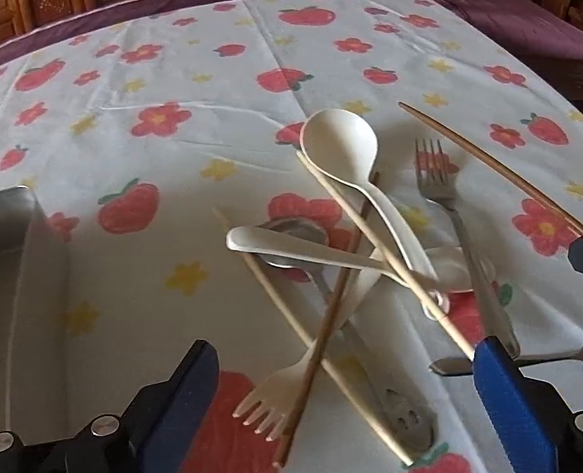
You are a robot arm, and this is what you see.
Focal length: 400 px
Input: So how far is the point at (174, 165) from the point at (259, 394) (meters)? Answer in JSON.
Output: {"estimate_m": 0.188}
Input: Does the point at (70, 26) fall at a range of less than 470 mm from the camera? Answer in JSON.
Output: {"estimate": false}
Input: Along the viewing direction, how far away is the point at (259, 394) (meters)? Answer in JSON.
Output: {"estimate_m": 0.188}
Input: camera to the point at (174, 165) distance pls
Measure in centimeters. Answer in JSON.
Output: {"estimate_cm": 29.8}
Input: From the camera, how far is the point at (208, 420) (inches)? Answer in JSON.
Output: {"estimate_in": 7.1}
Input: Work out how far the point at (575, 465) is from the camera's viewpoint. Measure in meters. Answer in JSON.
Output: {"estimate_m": 0.055}
